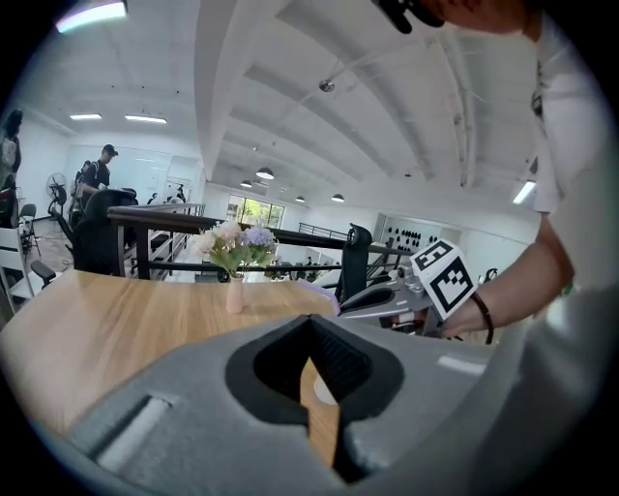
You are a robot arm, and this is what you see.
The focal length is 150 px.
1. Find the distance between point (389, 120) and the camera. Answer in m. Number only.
2.450
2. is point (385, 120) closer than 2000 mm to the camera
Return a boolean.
False
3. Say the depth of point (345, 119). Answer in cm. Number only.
287.9
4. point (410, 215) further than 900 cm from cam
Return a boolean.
False
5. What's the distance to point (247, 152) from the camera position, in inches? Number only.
195.9
